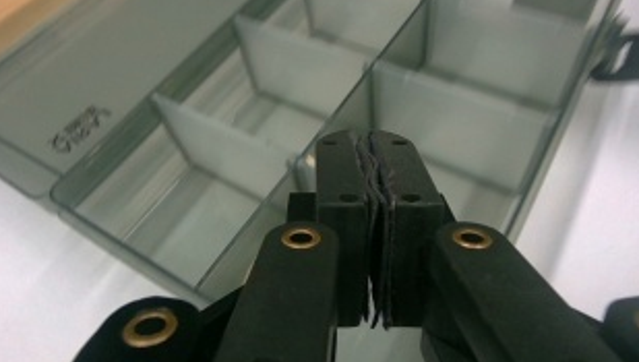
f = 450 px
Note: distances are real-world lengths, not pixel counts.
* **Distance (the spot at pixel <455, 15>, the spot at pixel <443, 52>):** 2.0 centimeters
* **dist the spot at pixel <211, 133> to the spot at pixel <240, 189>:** 3.5 centimeters
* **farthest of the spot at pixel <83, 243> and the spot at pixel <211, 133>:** the spot at pixel <83, 243>
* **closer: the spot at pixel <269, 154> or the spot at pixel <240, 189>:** the spot at pixel <269, 154>
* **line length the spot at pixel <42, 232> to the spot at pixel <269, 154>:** 11.1 centimeters
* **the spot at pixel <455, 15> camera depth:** 18.0 centimeters
